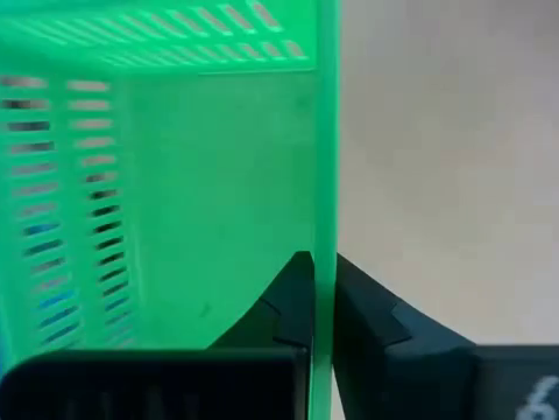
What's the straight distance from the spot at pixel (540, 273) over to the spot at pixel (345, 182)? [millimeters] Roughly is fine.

134

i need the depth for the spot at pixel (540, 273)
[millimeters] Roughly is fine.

226

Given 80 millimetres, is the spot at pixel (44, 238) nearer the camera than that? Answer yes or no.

no

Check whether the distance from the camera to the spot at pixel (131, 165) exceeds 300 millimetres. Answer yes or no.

no

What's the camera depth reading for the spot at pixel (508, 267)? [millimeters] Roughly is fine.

231

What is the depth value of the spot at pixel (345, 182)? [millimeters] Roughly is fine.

246

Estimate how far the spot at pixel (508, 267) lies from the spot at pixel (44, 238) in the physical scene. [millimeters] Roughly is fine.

258

